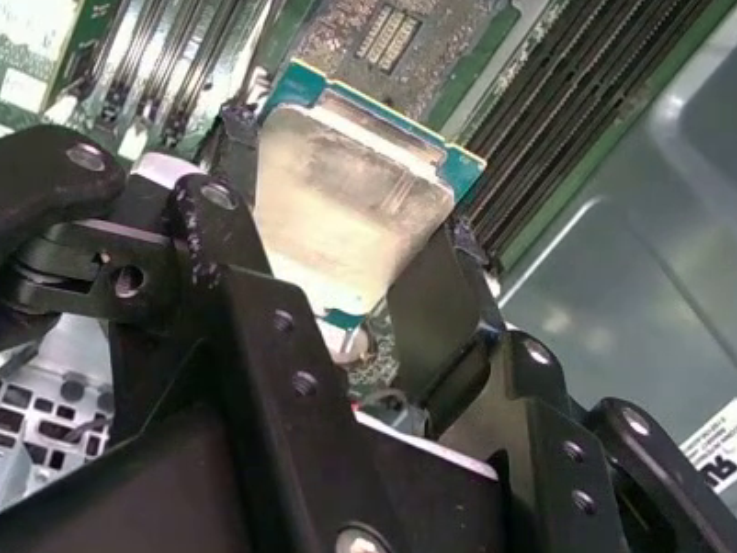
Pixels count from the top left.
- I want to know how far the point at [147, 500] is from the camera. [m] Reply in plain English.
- The range from the camera to the point at [147, 500] is 0.064 m.
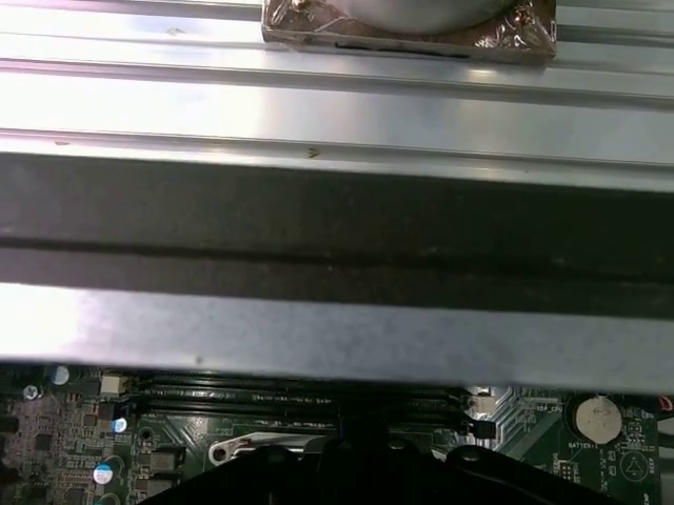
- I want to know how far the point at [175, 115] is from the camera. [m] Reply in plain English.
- The range from the camera to the point at [175, 115] is 0.222 m.
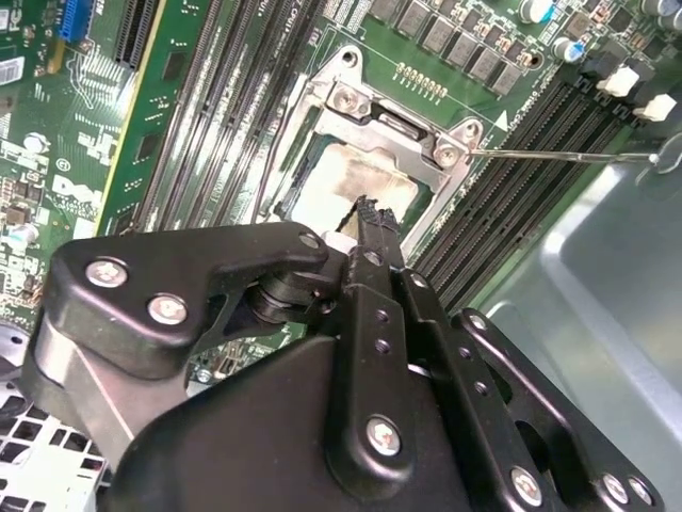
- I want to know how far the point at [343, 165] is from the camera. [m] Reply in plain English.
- The range from the camera to the point at [343, 165] is 0.166 m.
